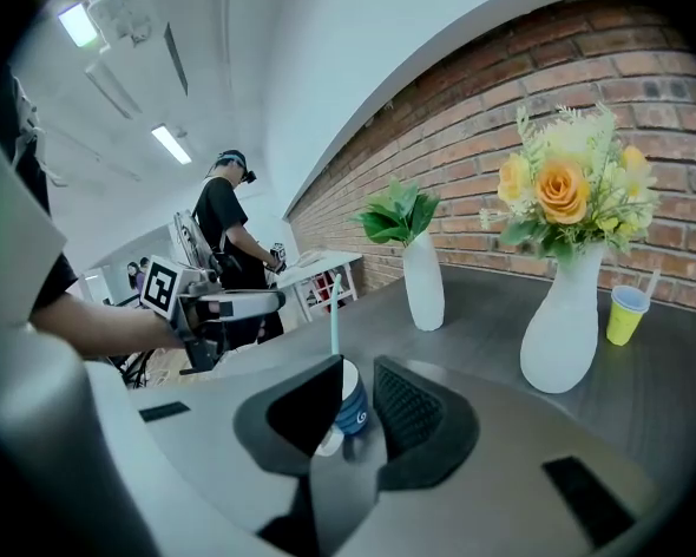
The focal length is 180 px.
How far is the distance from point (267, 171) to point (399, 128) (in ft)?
12.826

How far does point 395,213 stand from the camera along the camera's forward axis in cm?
29.4

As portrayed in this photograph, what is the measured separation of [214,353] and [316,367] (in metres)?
0.215

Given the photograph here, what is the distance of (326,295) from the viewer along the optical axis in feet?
4.173

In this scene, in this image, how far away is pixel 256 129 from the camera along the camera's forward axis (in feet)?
8.107

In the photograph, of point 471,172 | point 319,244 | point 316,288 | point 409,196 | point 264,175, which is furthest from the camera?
point 264,175

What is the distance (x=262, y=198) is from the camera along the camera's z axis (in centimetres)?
353.1

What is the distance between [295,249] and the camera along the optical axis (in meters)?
3.896

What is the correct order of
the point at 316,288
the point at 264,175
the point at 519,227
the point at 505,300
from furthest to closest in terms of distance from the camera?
the point at 264,175 > the point at 316,288 > the point at 505,300 > the point at 519,227

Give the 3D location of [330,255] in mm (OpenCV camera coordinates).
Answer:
(-147, -196, 1509)

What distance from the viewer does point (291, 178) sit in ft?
5.827

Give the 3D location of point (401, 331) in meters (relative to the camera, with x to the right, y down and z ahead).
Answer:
(0.120, 0.120, 0.385)

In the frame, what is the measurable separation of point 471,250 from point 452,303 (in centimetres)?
24.9

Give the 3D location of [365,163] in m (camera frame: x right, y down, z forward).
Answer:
(0.086, -0.613, 0.840)

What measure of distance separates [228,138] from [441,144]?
3.883m

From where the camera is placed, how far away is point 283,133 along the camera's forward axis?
59.06 inches

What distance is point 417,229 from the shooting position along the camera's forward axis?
299mm

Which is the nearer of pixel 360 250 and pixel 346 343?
pixel 346 343

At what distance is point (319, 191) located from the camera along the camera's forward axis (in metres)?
1.589

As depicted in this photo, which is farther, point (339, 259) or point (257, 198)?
point (257, 198)

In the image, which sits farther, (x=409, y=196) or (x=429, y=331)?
(x=429, y=331)

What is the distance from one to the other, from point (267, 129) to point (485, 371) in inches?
136.26

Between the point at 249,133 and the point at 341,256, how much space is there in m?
3.319
